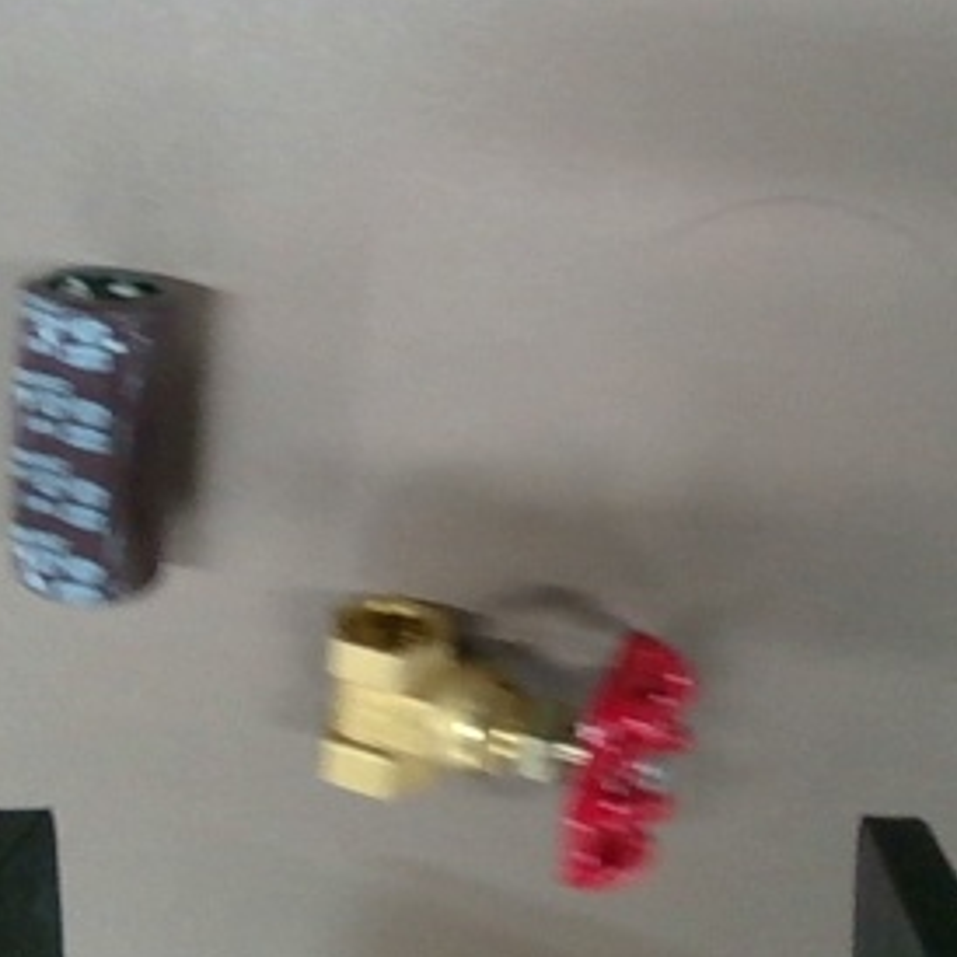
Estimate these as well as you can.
Input: With columns numbered from the right edge, is the column shift that would bring the brown capacitor to the centre negative or positive?
Output: negative
Input: If the robot turns its camera a little to the right, does the brown capacitor move toward the middle of the view?
Output: no
